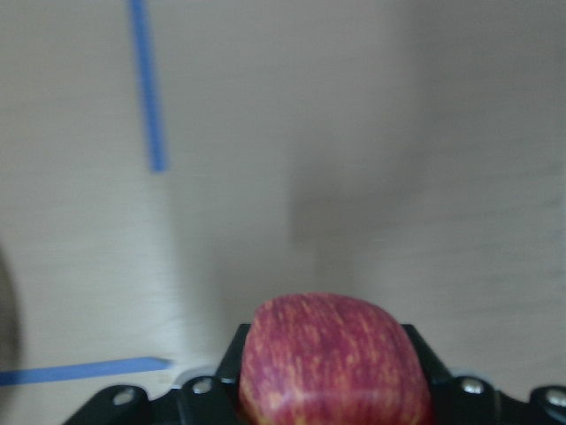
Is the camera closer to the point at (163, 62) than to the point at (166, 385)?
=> Yes.
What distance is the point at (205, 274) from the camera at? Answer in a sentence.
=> Its depth is about 0.270 m.
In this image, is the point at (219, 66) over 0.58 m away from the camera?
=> No.
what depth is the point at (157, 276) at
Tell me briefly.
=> About 0.270 m from the camera.
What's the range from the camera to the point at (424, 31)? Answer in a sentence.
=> Its depth is about 0.236 m.
